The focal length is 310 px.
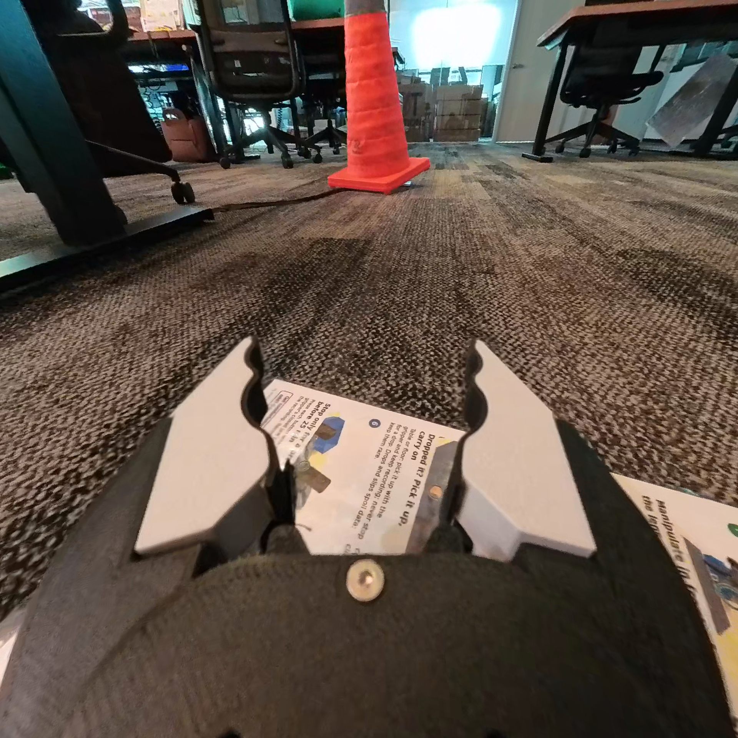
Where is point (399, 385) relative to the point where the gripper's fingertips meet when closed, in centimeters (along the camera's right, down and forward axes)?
(2.6, 2.9, 10.9)

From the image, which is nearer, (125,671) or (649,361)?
(125,671)

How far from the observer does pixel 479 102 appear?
190.94 inches

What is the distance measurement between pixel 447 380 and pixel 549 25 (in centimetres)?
666.7

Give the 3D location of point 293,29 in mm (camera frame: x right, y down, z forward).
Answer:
(-434, -1950, 1778)

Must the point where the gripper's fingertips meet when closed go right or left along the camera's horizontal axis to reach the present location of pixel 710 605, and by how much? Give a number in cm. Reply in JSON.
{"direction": "right", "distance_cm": 15.1}

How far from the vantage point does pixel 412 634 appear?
1.75 inches

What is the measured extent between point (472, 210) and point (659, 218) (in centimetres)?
41.2

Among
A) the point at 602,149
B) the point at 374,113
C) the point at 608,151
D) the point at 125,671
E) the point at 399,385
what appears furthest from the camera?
the point at 602,149

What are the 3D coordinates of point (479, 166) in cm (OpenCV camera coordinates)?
(66.9, -122.0, 186.7)

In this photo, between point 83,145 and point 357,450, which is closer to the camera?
point 357,450

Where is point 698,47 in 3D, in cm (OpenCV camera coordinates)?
(394.1, -384.0, 369.8)

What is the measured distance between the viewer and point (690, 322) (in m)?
0.336

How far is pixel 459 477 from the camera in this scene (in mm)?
75

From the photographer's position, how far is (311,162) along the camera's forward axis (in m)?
2.341

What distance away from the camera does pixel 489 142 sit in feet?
15.799

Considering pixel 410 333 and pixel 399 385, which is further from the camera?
pixel 410 333

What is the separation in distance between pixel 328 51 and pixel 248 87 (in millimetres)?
761

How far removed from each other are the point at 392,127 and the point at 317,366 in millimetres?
1110

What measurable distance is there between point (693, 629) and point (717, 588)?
0.513 feet

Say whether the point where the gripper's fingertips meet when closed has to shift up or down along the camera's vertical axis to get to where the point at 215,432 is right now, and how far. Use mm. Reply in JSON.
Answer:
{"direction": "down", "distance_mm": 32}

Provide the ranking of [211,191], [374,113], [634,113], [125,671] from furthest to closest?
[634,113] > [211,191] > [374,113] > [125,671]

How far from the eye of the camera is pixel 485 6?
14.205 feet

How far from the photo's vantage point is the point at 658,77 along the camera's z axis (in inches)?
80.86

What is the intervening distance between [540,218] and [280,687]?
91.4 cm

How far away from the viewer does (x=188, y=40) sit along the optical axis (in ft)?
6.223

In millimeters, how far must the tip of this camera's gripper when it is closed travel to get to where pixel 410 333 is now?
184
